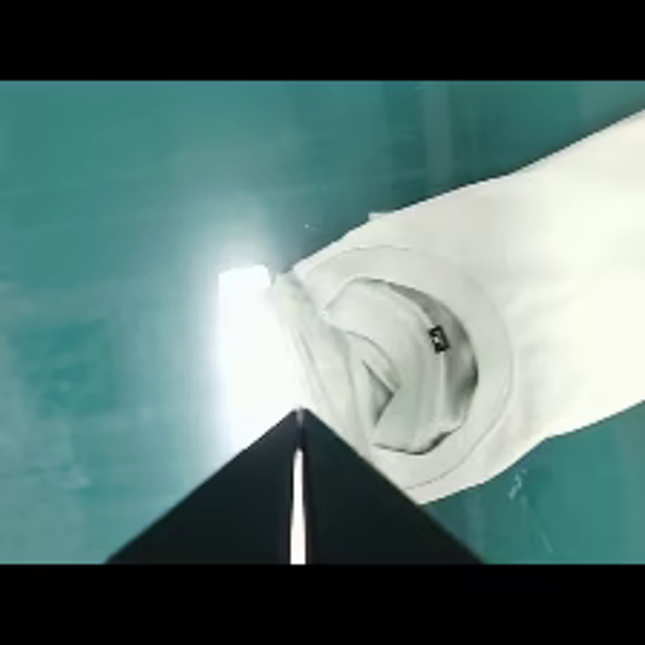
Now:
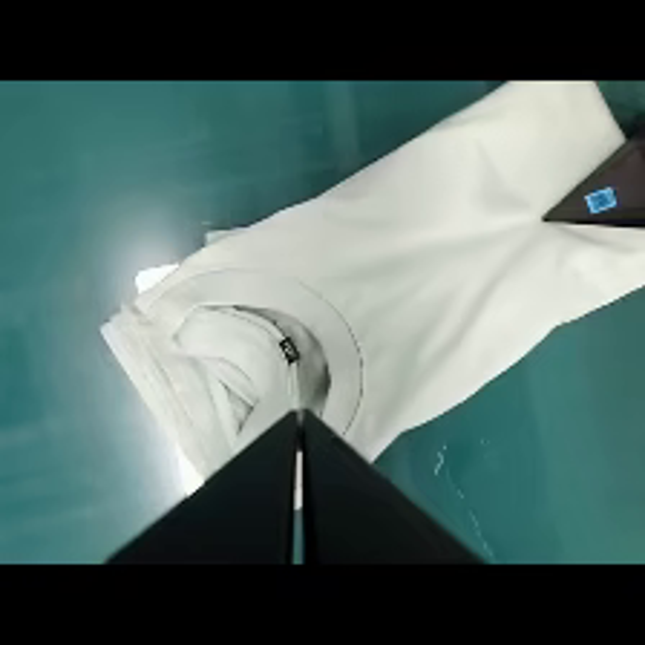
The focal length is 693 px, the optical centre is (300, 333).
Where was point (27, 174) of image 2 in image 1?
[140, 174]
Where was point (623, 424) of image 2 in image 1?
out of view
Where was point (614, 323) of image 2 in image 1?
out of view
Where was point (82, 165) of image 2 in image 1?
[192, 168]
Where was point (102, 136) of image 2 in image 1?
[213, 140]
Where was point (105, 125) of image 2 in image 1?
[216, 129]
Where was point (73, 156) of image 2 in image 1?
[184, 159]
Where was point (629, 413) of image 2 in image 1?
out of view
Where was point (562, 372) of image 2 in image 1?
out of view
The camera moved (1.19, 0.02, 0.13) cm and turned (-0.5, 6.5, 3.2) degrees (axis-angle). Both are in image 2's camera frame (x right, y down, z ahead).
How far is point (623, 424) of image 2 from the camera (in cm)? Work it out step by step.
In image 1: out of view, so can't triangulate
Estimated depth ≈ 48.6 cm
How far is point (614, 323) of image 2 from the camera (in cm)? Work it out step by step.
In image 1: out of view, so can't triangulate
Estimated depth ≈ 48.3 cm
